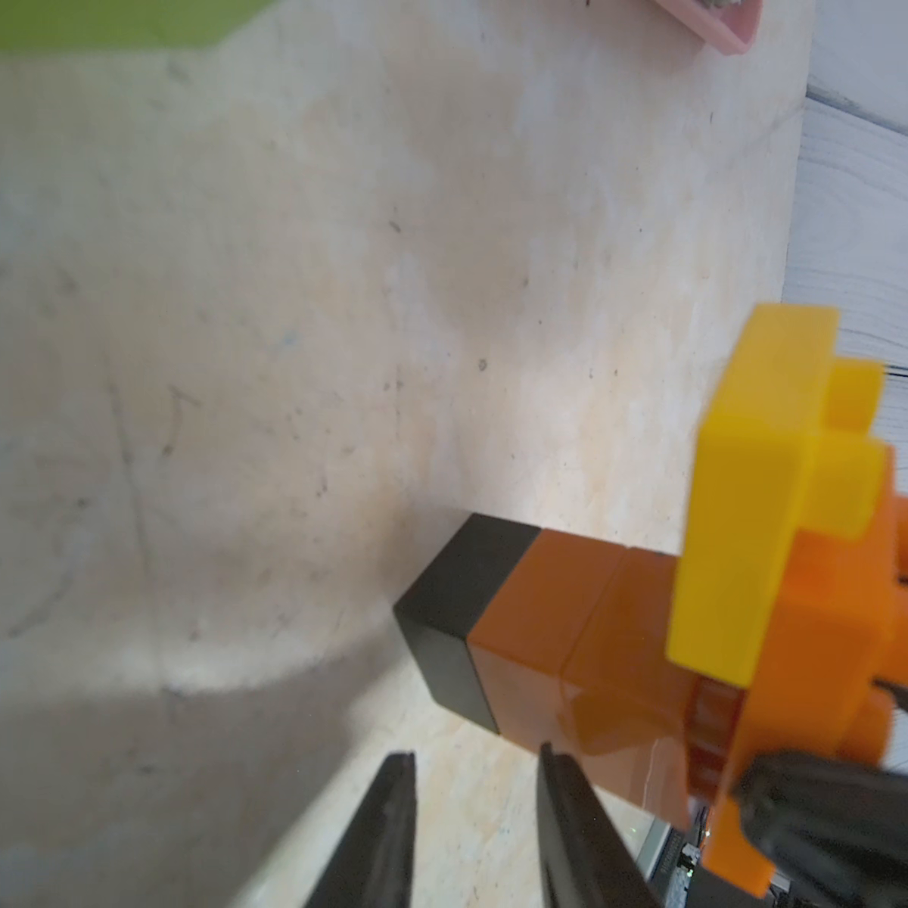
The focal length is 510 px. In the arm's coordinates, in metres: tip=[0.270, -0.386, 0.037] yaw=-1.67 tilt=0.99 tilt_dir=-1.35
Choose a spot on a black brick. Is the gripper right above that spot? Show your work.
Black brick: at (461, 606)
Where the gripper would land: (393, 730)
Error right in the image ≈ 0.005 m
Error up in the image ≈ 0.027 m
Image right, in the arm's axes = (cos(yaw), sin(yaw)) = (cos(-1.67), sin(-1.67)) = (-0.099, -0.995)
Image up, in the arm's axes = (-sin(yaw), cos(yaw)) = (0.995, -0.099)
Move = error right × image right + error up × image up = 0.005 × (-0.099, -0.995) + 0.027 × (0.995, -0.099) = (0.026, -0.008) m
New position = tip + move = (0.270, -0.386) + (0.026, -0.008) = (0.296, -0.394) m
Distance to move = √(0.026² + (-0.008)²) = 0.027 m
Lined up (within 0.02 m)? 0.027 ≥ 0.02, so no
